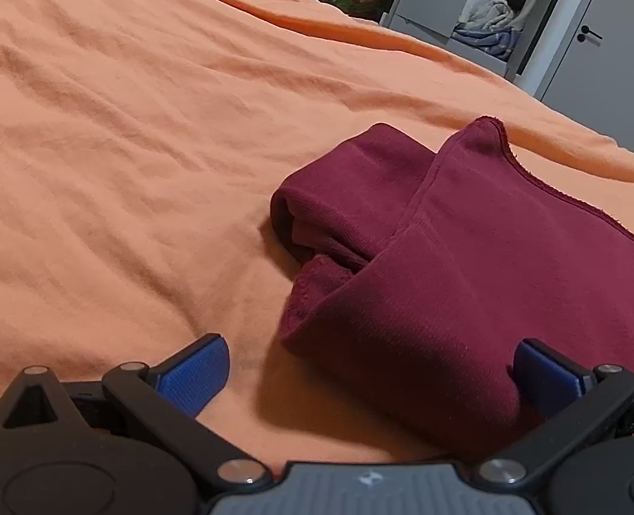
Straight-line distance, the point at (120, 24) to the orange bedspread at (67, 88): 13cm.
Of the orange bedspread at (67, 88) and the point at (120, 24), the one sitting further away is the point at (120, 24).
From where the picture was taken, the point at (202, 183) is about 21cm away.
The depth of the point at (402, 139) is 27cm.
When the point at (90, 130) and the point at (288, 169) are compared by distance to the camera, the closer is the point at (90, 130).
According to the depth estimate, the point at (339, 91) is 37cm from the camera.
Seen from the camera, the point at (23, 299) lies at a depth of 12cm.
